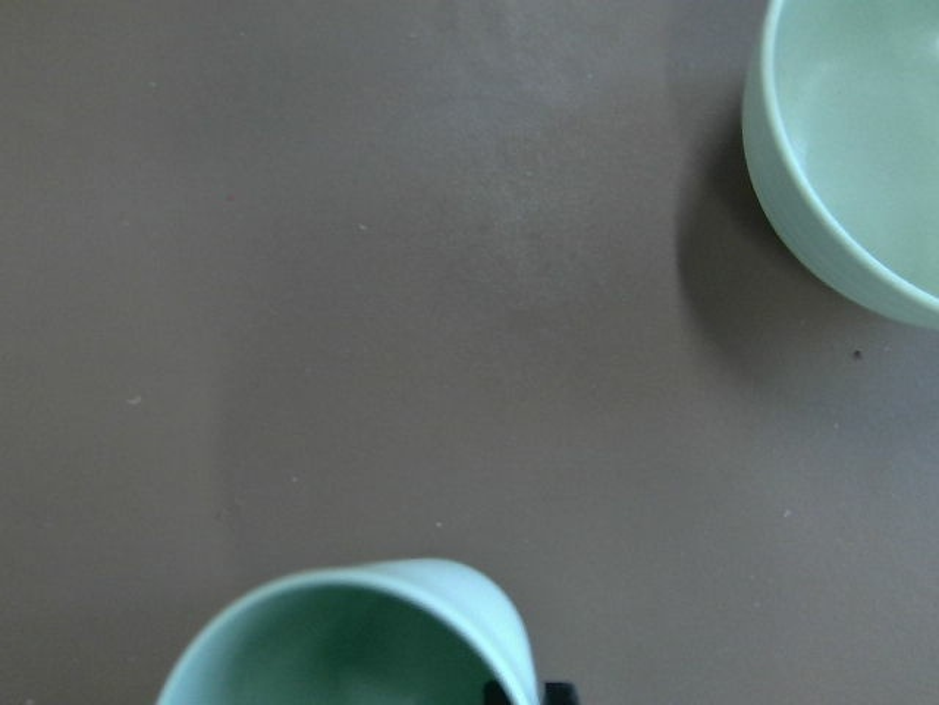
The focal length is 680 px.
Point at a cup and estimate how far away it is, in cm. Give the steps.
Position in the image: (415, 632)
Edge pixels: (201, 632), (524, 632)
Apparent span = 524 − 201 = 323 px
Physical span ≈ 9.5 cm
Depth = focal length × physical span / apparent span = 680 × 9.5 / 323 = 20.0 cm
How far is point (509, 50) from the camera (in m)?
0.241
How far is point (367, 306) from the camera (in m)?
0.225
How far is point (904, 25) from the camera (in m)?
0.223
